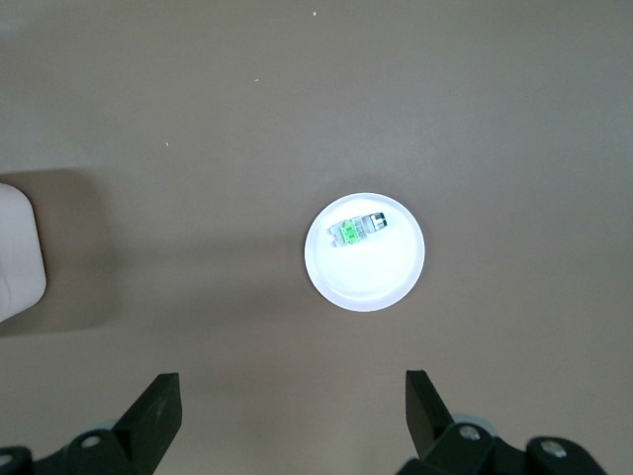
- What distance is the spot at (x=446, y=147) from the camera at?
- around 0.586 meters
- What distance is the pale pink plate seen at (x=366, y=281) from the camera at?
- around 0.610 meters
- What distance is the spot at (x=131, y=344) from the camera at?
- around 0.623 meters
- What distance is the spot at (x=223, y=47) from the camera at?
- around 0.566 meters
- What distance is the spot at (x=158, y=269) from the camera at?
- around 0.608 meters
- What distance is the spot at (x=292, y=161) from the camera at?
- around 0.588 meters
